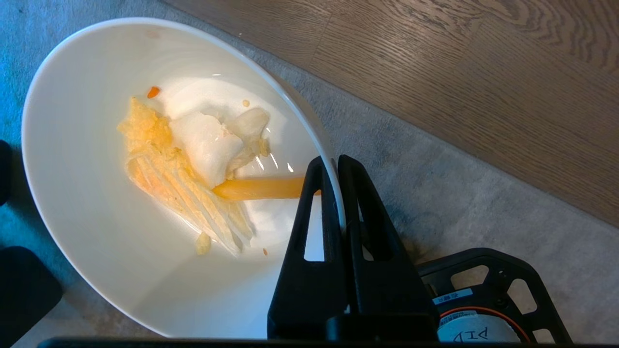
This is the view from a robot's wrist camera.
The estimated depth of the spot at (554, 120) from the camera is 27.0 in.
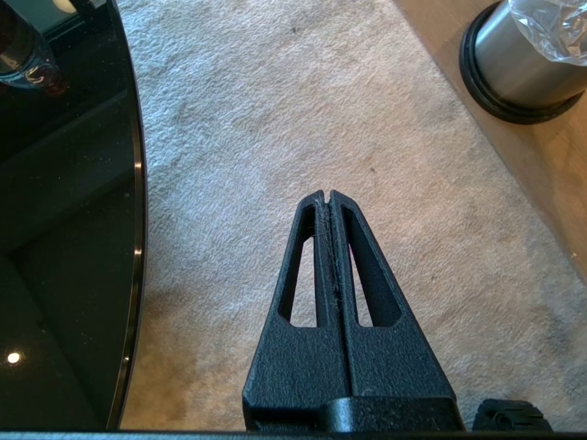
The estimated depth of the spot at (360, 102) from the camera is 27.7 in.
